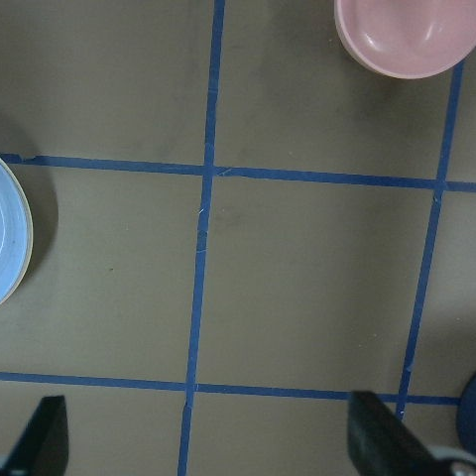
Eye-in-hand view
In the gripper's camera frame, the direction toward the pink plate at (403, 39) is up.
From the hand's current position, the pink plate is to the right.
